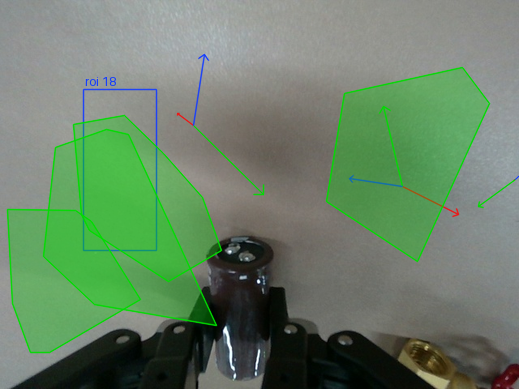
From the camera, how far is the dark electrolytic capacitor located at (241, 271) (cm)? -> 12.7cm from the camera.
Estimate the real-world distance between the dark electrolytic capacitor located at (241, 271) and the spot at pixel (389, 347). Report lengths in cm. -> Estimated: 11.0cm.
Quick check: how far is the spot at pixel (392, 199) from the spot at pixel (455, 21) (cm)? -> Approximately 7.7cm.
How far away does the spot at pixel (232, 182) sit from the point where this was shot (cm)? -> It's about 14.7cm away.
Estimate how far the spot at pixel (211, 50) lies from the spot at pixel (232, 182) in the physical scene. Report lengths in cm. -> Best guess: 5.7cm.
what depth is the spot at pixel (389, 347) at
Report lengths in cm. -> Somewhere near 17.8cm.
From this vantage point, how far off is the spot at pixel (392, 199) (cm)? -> Its depth is about 14.9cm.
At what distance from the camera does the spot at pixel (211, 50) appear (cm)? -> About 12.8cm from the camera.
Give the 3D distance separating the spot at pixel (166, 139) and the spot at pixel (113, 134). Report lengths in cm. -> Estimated: 2.4cm.
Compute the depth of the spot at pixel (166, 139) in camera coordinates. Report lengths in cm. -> Looks like 14.1cm.
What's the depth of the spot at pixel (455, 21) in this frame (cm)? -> It's roughly 12.4cm from the lens.
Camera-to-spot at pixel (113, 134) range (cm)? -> 14.0cm or so.
